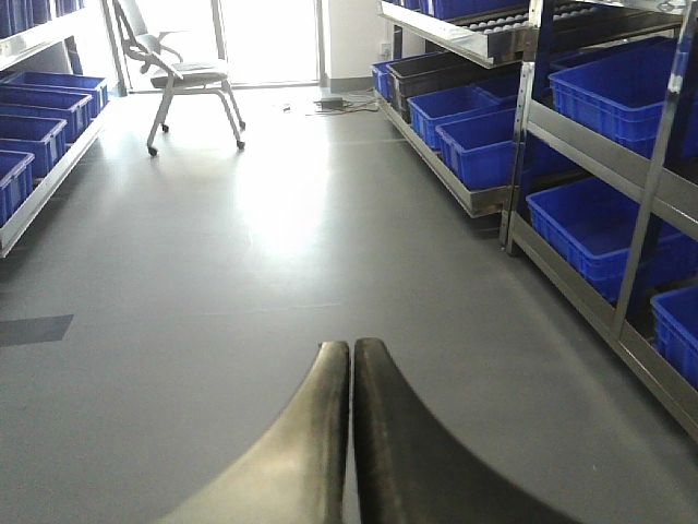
Prompt: Which is farther from the spot the photo was taken from, point 401,128 or point 220,464?
Response: Point 401,128

Prompt: Point 159,270 — depth? Report lengths in meters.
Response: 2.03 meters

Prompt: Which is the closer of the two, point 480,96 or point 666,207?
Response: Point 666,207

Prompt: What is the depth value of point 454,353? Report lengths in meters.
Response: 1.56 meters

Prompt: How far back from the lens is point 329,43? Report lengths in meters.
Response: 4.38 meters

